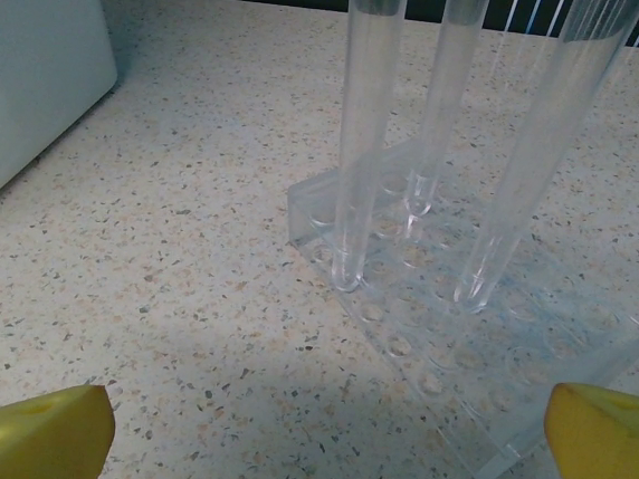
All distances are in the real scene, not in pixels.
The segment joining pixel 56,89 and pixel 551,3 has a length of 0.390 meters.
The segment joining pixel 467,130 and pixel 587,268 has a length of 0.120 meters.
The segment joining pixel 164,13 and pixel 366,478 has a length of 0.411 meters.
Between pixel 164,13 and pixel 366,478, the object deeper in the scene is pixel 164,13.
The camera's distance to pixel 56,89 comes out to 0.253 meters.
